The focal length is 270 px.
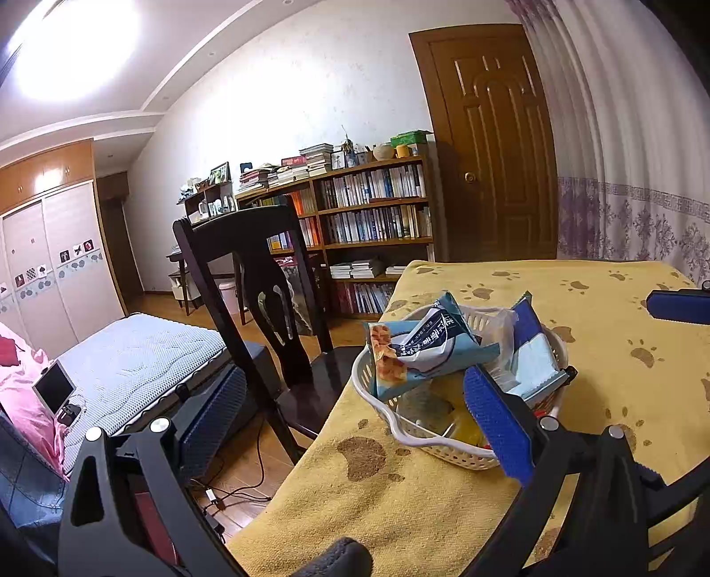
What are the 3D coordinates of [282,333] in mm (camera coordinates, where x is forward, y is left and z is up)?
(771, 204, -122)

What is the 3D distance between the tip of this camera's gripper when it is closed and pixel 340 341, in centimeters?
177.0

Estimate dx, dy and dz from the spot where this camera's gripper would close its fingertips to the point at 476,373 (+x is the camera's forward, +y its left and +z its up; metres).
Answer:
(-0.032, -0.050, 0.001)

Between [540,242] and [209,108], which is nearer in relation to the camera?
[540,242]

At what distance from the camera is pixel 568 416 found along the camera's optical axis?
0.187 m

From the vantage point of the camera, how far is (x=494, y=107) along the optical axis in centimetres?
131.0

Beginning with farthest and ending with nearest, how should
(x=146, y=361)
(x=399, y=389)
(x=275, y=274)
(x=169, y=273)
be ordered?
1. (x=169, y=273)
2. (x=146, y=361)
3. (x=275, y=274)
4. (x=399, y=389)

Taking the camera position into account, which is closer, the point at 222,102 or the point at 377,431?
the point at 377,431

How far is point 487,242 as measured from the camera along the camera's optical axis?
1701 mm

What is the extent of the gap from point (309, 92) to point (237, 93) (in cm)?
92.1

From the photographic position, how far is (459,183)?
163.4cm

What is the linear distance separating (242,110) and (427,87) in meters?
1.754

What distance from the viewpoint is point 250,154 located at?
2.237m

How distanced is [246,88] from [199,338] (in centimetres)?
234.5

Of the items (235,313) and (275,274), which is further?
(235,313)

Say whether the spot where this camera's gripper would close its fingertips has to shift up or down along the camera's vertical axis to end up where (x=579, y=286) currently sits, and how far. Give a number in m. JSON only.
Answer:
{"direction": "up", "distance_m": 0.043}

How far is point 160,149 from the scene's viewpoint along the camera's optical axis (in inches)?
110.99

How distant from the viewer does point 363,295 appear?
6.726 ft

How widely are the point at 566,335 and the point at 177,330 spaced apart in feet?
5.824

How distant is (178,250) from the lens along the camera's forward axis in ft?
9.629

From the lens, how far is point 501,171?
4.837 feet

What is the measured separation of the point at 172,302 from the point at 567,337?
4209 mm

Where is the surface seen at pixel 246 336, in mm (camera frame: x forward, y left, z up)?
(2105, 865, -369)

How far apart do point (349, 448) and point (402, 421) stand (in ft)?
0.235

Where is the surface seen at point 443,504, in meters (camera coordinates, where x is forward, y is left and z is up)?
(0.145, -0.066, -0.155)

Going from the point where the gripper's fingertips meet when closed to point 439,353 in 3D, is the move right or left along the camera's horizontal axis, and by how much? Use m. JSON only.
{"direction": "right", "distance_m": 0.061}

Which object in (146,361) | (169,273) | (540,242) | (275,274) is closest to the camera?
(275,274)
